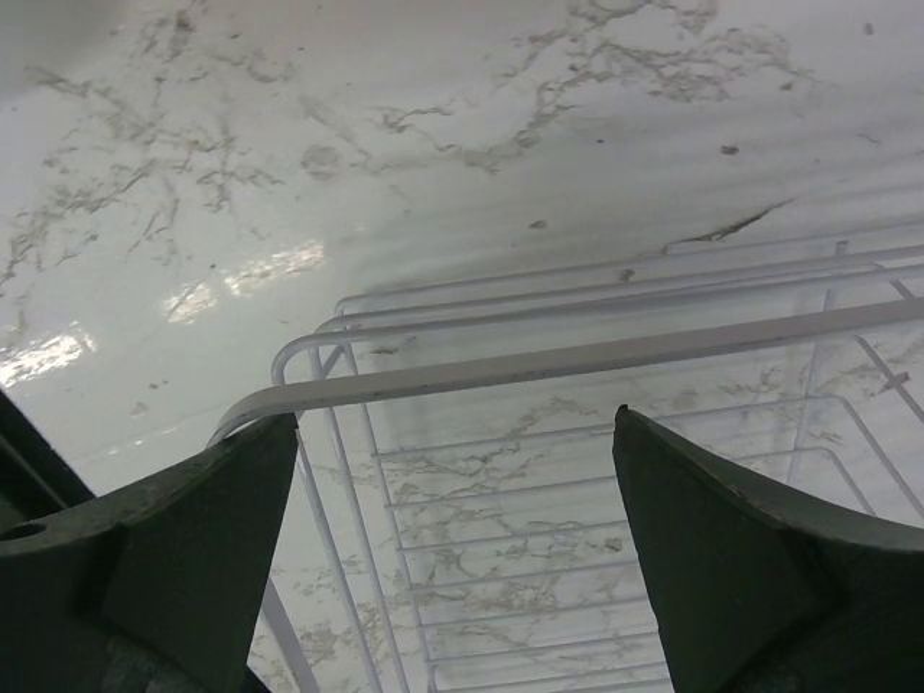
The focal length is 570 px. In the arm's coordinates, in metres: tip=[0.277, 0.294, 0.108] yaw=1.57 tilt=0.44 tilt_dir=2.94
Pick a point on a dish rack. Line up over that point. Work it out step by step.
Dish rack: at (459, 468)
Spot straight below the gripper: (432, 300)
Offset right in the image ≈ 0.011 m
Offset up in the image ≈ -0.089 m
Image right, in the arm's axes = (cos(yaw), sin(yaw)) = (cos(1.57), sin(1.57)) = (0.001, 1.000)
Image up, in the arm's axes = (-sin(yaw), cos(yaw)) = (-1.000, 0.001)
Move = offset right * image right + offset up * image up = 0.011 * (0.001, 1.000) + (-0.089) * (-1.000, 0.001) = (0.089, 0.011) m
New position = tip + move = (0.277, 0.294) + (0.089, 0.011) = (0.366, 0.305) m
Length of the move = sqrt(0.089^2 + 0.011^2) = 0.090 m
Lined up before moving (within 0.02 m)? 0.090 >= 0.02, so no
